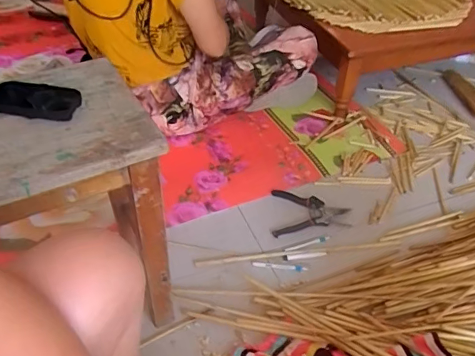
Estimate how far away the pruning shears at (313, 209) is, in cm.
107.6
